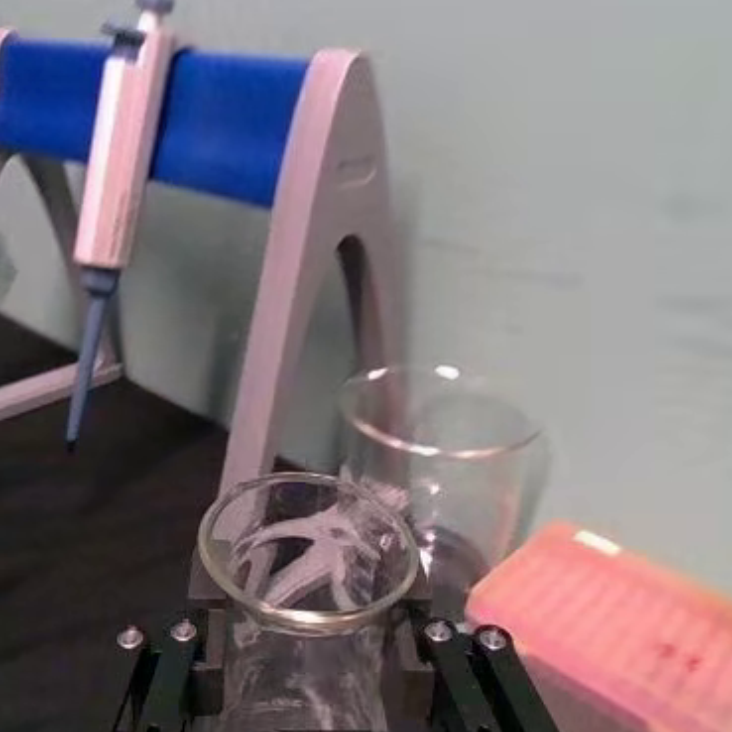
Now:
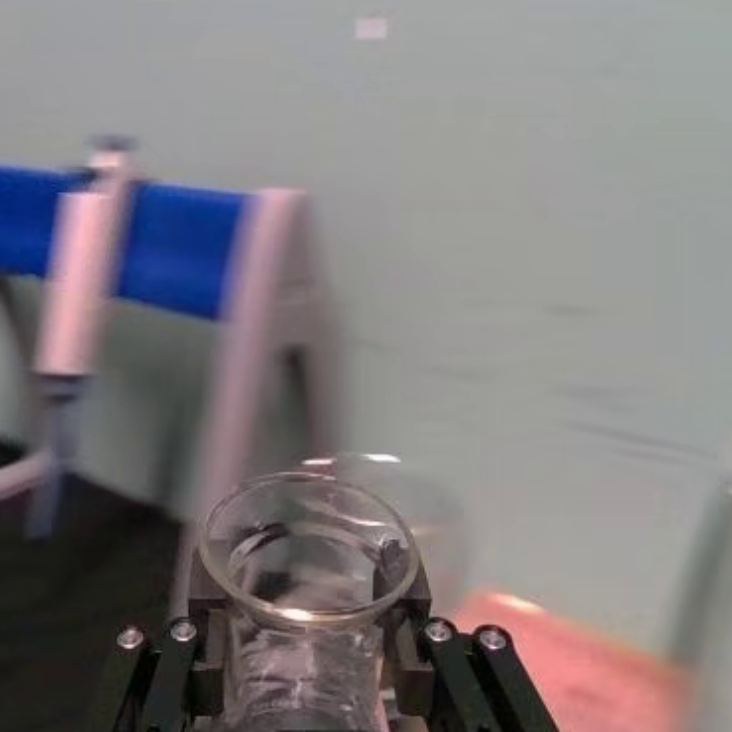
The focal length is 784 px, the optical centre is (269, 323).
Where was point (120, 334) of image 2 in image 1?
[167, 225]
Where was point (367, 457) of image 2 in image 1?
[431, 370]
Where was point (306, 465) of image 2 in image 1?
[359, 380]
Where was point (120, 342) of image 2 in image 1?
[167, 235]
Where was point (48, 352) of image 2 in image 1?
[83, 241]
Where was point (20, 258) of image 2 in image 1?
[58, 141]
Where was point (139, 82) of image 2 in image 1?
out of view
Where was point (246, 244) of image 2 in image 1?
[298, 115]
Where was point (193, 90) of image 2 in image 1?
out of view
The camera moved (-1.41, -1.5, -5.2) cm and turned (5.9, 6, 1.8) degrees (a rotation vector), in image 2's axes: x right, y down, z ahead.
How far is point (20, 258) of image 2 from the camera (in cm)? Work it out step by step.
Match in image 1: (58, 141)
Lens distortion: small
Corrected for the turn = (58, 141) rotated by (-5.9, -6, -1.8) degrees = (-33, 228)
Disparity in x = -33 − 20 = -53 px
Pixels from centre = -33 − 269 = -302 px
Depth = (focal length × move right − pixels from centre × move ahead) ÷ disparity = (784 × (-1.41) − (-302) × (-5.2)) ÷ (-53) = (-1105.44 − 1570.4) ÷ (-53) = -2675.84 ÷ (-53) = 50.5 cm
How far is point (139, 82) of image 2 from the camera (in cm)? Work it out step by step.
Match in image 1: out of view, so can't triangulate
Depth ≈ 56.4 cm
